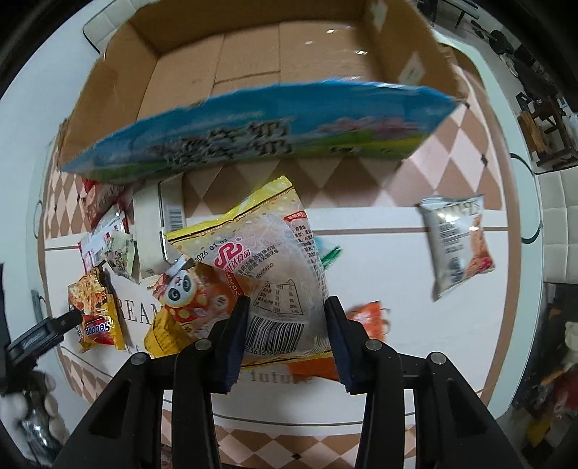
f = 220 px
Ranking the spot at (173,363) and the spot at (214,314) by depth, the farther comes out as the spot at (214,314).
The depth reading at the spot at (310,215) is 8 inches.
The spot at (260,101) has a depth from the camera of 4 inches.
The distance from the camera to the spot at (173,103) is 9 inches.
